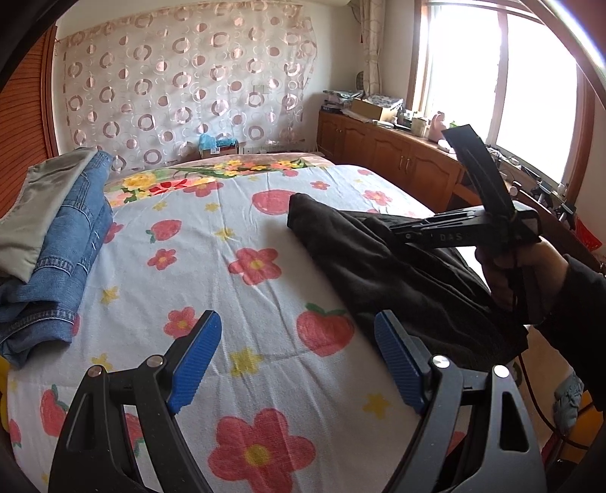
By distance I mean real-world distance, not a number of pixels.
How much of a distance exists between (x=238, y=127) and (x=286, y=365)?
2.059m

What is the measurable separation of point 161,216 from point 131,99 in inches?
72.26

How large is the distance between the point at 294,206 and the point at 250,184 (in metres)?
0.135

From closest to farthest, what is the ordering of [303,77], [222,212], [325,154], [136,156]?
1. [222,212]
2. [136,156]
3. [303,77]
4. [325,154]

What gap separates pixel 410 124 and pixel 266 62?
129.5 centimetres

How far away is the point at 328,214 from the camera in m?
0.265

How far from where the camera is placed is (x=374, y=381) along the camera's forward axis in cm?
15.5

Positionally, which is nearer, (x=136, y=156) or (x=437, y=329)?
(x=437, y=329)

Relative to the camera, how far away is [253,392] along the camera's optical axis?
14.4 cm

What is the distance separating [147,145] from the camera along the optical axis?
1494mm

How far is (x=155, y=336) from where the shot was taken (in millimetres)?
164

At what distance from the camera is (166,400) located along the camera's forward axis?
0.055m

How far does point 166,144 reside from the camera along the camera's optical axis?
157.6 centimetres

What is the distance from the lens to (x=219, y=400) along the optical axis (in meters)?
0.136

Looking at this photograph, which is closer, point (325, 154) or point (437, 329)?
point (437, 329)

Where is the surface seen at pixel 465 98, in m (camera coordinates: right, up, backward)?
(1.277, 1.197, -1.123)

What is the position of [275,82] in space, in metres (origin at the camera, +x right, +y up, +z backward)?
(-0.185, 1.485, -1.614)
